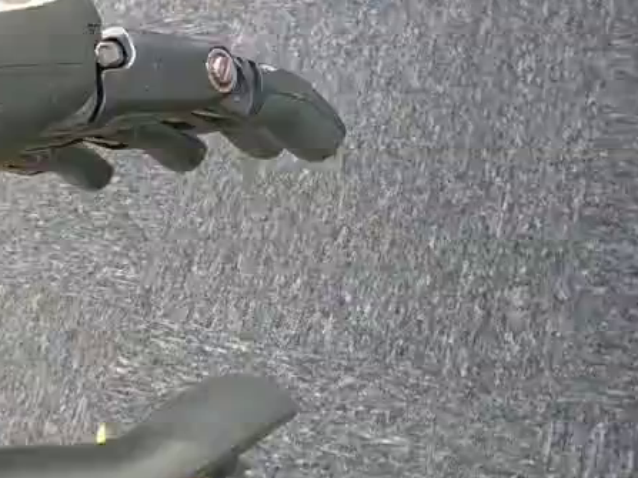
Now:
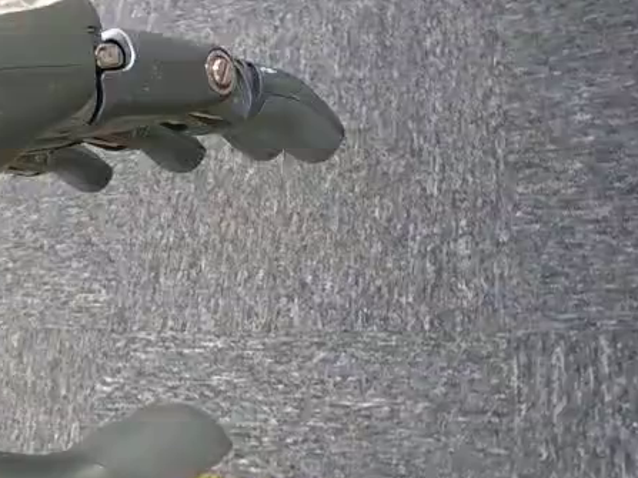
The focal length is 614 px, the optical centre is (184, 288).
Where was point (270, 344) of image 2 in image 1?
[296, 358]
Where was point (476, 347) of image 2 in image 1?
[512, 405]
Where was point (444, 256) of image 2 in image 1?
[495, 302]
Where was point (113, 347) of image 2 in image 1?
[133, 329]
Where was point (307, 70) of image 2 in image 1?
[384, 74]
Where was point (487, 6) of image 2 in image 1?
[592, 38]
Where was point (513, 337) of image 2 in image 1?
[553, 402]
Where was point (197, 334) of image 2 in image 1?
[222, 333]
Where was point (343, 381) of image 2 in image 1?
[365, 412]
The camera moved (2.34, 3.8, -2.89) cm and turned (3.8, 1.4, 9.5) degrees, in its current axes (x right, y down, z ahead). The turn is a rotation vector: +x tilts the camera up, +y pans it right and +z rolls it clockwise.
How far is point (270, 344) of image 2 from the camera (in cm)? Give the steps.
Match in image 1: (296, 358)
Lens distortion: small
Corrected for the turn = (296, 358) rotated by (-3.8, -1.4, -9.5) degrees = (295, 381)
Disparity in y = 381 - 344 = 37 px
Pixels from centre = 381 - 288 = 93 px
Depth = (focal length · move down - pixels from centre · move ahead) / disparity = (614 · 3.8 - 93 · (-2.89)) / 37 = (2333.2 - (-268.77)) / 37 = 2601.97 / 37 = 70.3 cm
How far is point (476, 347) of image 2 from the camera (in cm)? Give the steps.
Match in image 1: (512, 405)
Lens distortion: small
Corrected for the turn = (512, 405) rotated by (-3.8, -1.4, -9.5) degrees = (515, 391)
Disparity in y = 391 - 347 = 44 px
Pixels from centre = 391 - 288 = 103 px
Depth = (focal length · move down - pixels from centre · move ahead) / disparity = (614 · 3.8 - 103 · (-2.89)) / 44 = (2333.2 - (-297.67)) / 44 = 2630.87 / 44 = 59.8 cm
